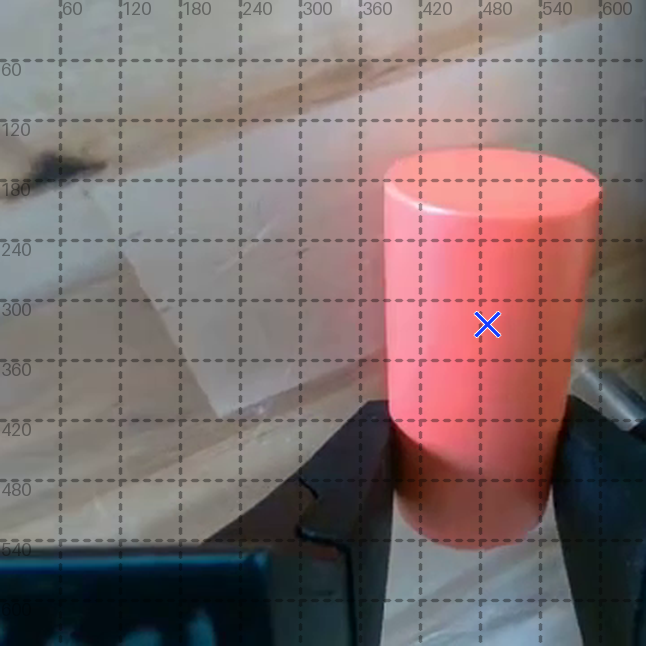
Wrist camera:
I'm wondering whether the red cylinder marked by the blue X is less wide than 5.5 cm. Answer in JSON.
{"estimate": true}
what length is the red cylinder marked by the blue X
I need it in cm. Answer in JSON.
{"estimate_cm": 6.3}
